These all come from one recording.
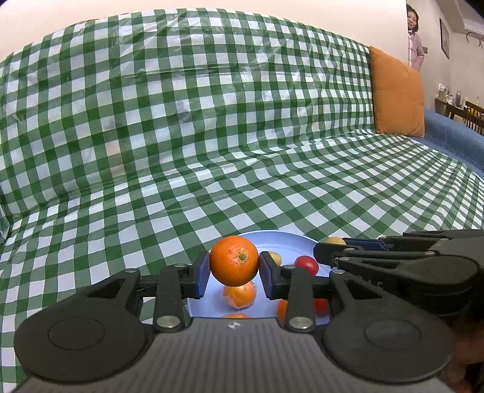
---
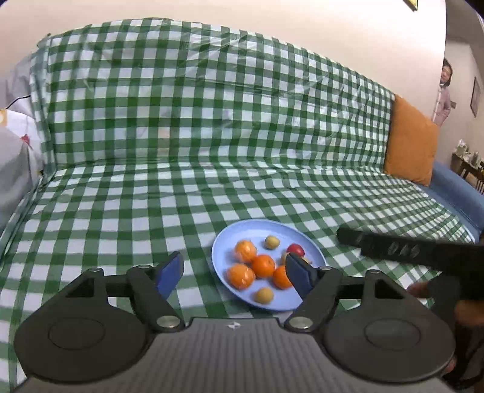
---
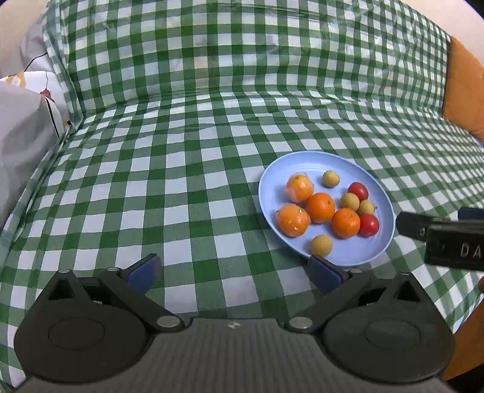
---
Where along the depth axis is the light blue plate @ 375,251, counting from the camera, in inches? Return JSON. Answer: {"estimate_in": 9.3}
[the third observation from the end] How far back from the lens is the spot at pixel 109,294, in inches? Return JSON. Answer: {"estimate_in": 3.0}
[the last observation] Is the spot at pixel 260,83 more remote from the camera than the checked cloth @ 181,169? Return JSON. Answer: {"estimate": true}
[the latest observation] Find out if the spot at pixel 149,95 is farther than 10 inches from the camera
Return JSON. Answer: {"estimate": true}
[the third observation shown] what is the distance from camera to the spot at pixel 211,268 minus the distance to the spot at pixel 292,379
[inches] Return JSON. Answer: {"estimate_in": 7.9}
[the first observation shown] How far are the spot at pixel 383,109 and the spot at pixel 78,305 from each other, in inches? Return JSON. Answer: {"estimate_in": 44.8}
